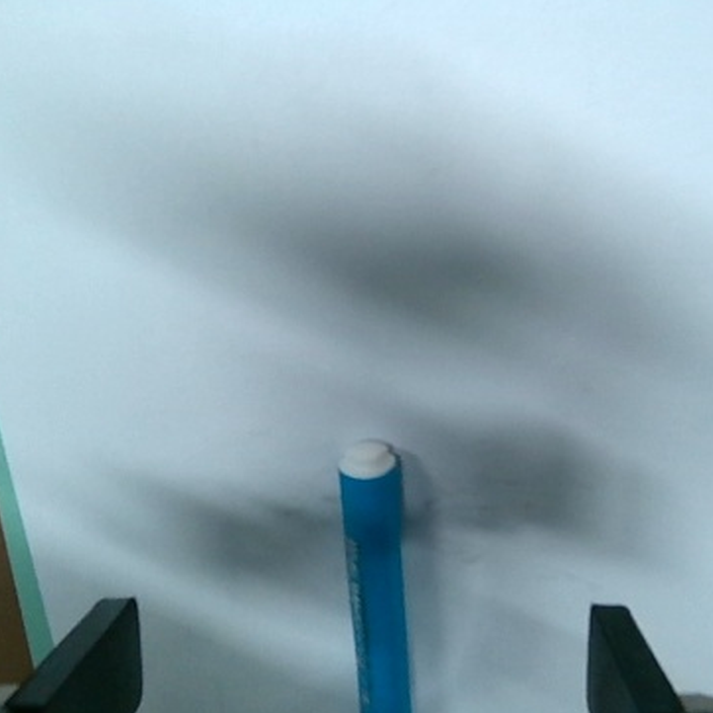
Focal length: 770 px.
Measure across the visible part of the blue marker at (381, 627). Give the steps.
Physical size ≈ 1.5 cm
Edge pixels: (354, 629), (405, 627)
Size in the image = √((405 - 354)² + (629 - 627)²) = 51 px
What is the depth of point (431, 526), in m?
0.22
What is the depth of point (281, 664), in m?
0.23
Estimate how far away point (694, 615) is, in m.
0.22
